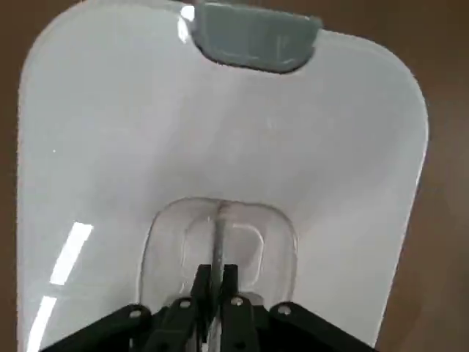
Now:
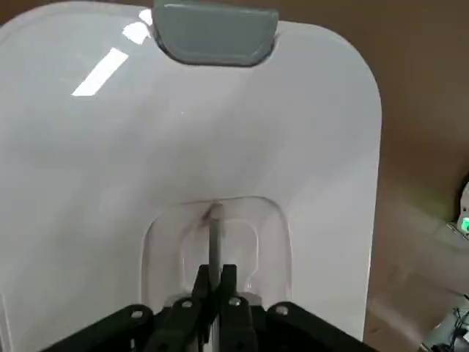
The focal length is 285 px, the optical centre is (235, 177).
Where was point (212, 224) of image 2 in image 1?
moved
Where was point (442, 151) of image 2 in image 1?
out of view
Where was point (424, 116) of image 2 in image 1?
out of view
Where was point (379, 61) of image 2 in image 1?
out of view
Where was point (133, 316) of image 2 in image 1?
on the gripper
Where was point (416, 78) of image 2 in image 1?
out of view
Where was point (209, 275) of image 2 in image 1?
on the gripper
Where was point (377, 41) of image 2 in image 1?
out of view
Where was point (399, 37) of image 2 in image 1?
out of view
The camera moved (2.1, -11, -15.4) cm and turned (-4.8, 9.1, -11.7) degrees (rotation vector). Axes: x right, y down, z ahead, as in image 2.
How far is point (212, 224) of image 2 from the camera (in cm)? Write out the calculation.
In image 1: it moved, so can't triangulate
Depth ≈ 16.2 cm
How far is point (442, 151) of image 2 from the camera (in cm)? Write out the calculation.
In image 1: out of view, so can't triangulate
Depth ≈ 50.7 cm
